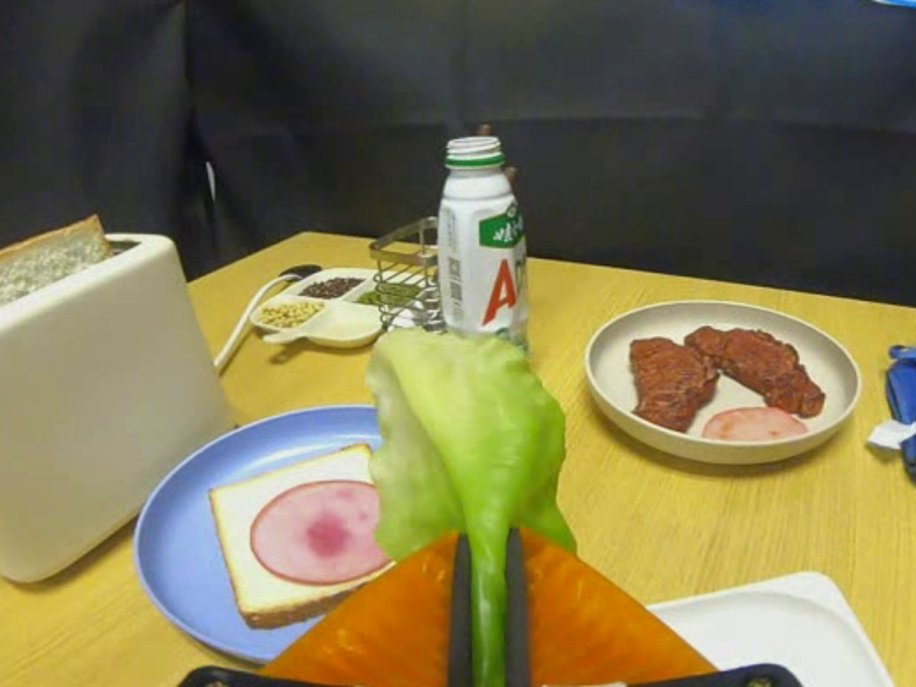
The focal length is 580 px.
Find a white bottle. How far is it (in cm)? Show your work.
Location: (481, 245)
Edge pixels: (435, 237), (525, 237)
Span in the image = 525 − 435 = 90 px
Real span ≈ 6.2 cm
Depth = focal length × real span / span in the image = 580 × 6.2 / 90 = 40.0 cm
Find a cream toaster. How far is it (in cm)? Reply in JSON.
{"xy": [46, 413], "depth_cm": 23.4}
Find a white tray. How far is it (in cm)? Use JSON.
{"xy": [804, 650], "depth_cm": 18.5}
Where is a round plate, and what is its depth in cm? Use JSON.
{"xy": [723, 381], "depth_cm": 42.0}
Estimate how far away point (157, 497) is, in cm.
27.5
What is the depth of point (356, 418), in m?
0.367
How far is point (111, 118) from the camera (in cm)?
75.8
